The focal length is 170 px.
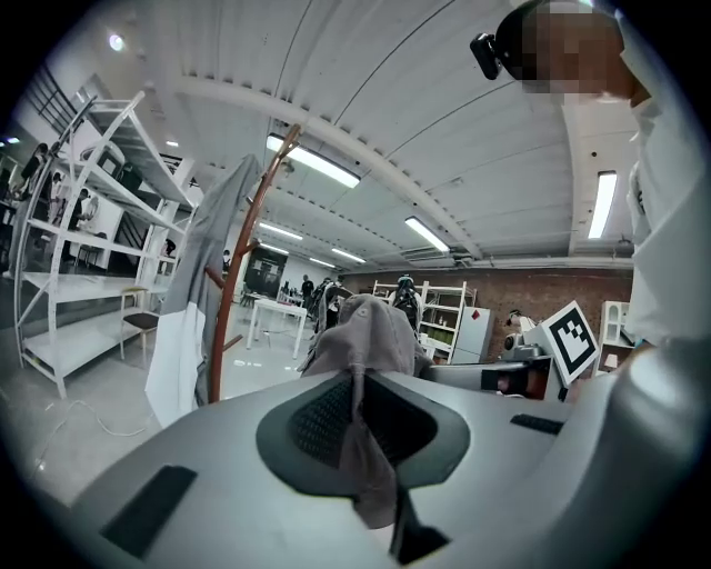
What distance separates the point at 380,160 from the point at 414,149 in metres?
0.43

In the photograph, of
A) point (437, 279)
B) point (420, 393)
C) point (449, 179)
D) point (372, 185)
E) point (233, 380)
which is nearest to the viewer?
point (420, 393)

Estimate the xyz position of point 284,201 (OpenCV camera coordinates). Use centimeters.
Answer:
(-145.8, -182.4, 327.5)

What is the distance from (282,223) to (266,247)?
994 mm

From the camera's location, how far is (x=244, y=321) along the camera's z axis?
3602 mm

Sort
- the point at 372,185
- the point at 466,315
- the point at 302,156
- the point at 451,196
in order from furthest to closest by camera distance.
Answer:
the point at 466,315, the point at 372,185, the point at 451,196, the point at 302,156

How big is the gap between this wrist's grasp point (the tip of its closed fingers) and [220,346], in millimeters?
564

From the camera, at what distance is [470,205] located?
2.12m

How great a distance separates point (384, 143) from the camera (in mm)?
1588

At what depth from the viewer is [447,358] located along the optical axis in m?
3.05

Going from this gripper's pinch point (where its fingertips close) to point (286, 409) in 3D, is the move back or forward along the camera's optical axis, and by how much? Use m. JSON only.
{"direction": "back", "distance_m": 0.047}

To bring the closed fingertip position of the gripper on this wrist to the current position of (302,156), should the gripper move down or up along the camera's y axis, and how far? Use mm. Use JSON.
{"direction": "up", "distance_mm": 1529}

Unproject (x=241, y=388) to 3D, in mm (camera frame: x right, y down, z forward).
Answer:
(-1093, 1013, 1334)

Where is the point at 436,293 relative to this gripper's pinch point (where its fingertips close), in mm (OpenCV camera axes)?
(2161, 154, 3999)

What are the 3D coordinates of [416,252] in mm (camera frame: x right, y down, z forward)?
(1716, -898, 4346)

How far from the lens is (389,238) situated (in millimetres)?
4253

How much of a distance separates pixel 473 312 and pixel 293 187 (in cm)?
424.8

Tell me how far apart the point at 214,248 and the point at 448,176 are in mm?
2506

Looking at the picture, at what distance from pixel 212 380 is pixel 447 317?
164.87 inches

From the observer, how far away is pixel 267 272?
502.1 centimetres

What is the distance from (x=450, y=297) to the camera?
3.86 metres

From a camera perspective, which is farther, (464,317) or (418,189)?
(464,317)

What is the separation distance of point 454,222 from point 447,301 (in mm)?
2031

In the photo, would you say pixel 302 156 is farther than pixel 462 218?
No

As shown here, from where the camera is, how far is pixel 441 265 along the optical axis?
4.26 m

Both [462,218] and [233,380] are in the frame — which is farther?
[462,218]

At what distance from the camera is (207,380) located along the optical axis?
0.39m
